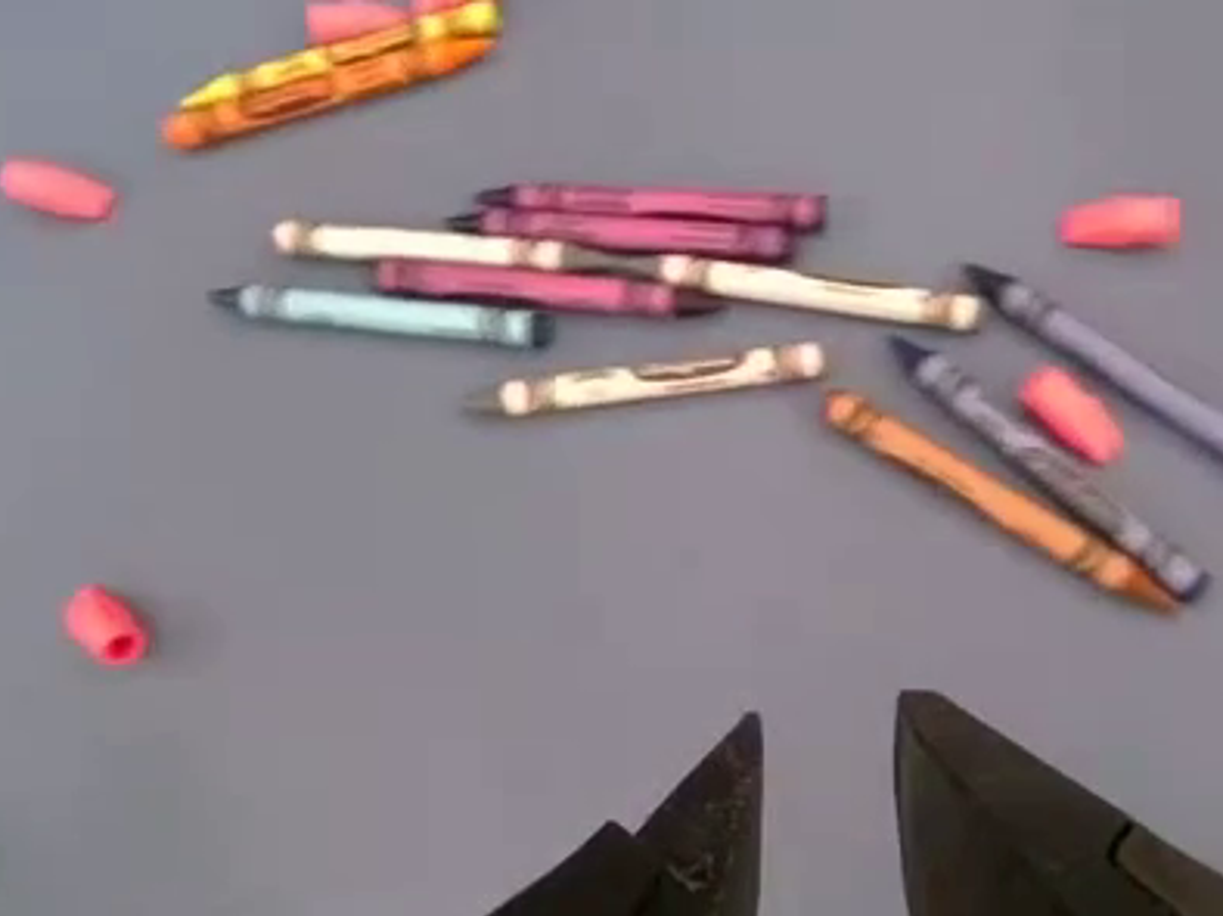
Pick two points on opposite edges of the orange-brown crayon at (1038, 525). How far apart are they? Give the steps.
Real span ≈ 9.0 cm
Edge pixels: (827, 400), (1174, 607)
Span in the image = sqrt((1174 - 827)^2 + (607 - 400)^2) = 404 px
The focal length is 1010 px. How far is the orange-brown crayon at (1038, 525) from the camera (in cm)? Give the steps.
Depth = focal length * real span / span in the image = 1010 * 9.0 / 404 = 22.5 cm
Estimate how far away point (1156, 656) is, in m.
0.22
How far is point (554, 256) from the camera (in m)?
0.26
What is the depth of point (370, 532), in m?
0.25
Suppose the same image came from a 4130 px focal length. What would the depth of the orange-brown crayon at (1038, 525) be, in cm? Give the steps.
Depth = focal length * real span / span in the image = 4130 * 9.0 / 404 = 92.0 cm
